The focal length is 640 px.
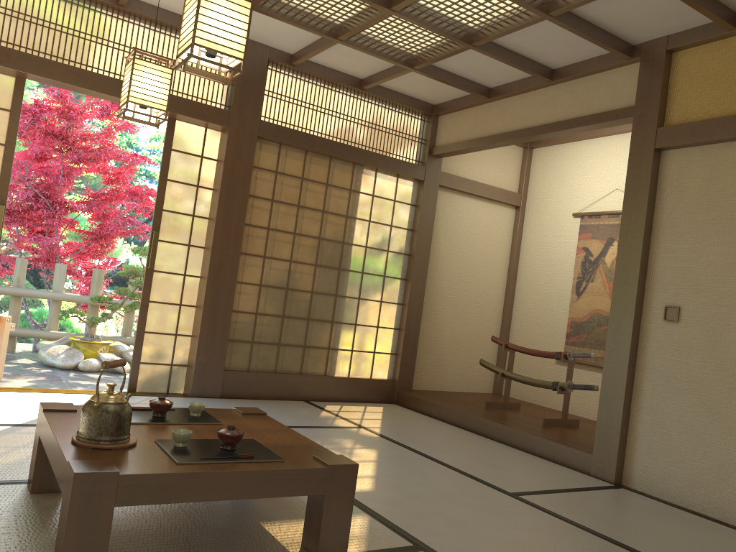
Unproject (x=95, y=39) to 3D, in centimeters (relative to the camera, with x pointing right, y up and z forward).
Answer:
(-203, 177, 476)

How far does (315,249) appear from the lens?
19.1 ft

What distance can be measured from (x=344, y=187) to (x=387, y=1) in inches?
80.0

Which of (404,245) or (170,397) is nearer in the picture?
(170,397)

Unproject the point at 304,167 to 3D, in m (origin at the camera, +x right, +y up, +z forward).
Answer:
(-0.57, 0.98, 5.72)

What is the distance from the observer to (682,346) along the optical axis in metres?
3.97

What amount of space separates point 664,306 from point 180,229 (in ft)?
12.1

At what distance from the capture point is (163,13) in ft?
16.2

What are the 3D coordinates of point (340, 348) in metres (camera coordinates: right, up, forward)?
(-0.26, -0.69, 6.00)

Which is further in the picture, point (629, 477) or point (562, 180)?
point (562, 180)

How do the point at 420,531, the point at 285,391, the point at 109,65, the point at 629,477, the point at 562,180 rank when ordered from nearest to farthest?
the point at 420,531, the point at 629,477, the point at 109,65, the point at 285,391, the point at 562,180

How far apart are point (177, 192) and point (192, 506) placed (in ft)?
10.3

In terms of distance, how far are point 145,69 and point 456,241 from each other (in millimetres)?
3934

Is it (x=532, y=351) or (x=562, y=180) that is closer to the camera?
(x=532, y=351)

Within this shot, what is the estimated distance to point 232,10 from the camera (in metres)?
2.54

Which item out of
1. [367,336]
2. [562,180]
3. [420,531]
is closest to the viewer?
[420,531]

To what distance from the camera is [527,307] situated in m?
6.88

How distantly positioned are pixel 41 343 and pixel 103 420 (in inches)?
208

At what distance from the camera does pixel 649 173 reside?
423 centimetres

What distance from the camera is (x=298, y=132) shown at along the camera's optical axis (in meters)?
5.59

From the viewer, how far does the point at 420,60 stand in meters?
5.15

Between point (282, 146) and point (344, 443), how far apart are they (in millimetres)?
2695

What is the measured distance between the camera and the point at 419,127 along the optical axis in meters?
6.39
